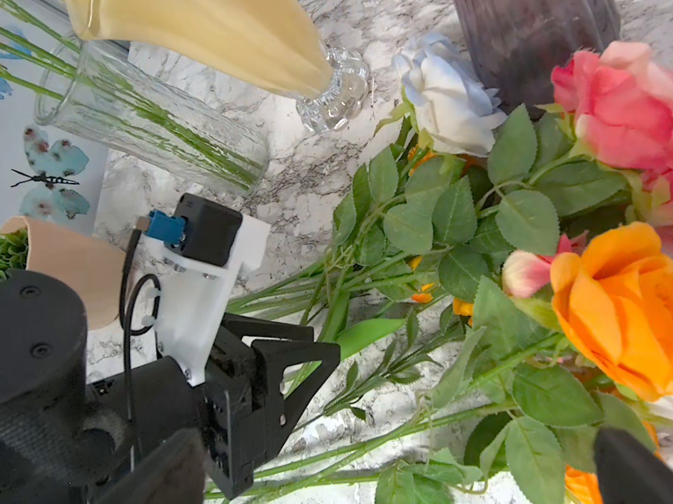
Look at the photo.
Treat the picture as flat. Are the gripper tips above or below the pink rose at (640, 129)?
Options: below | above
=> below
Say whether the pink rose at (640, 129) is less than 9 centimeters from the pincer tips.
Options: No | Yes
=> No
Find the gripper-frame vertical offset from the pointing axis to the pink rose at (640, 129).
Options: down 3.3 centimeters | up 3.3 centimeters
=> up 3.3 centimeters
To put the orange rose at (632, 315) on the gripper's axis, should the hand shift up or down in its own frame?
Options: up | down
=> down
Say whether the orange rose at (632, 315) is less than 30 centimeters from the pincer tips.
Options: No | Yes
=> Yes
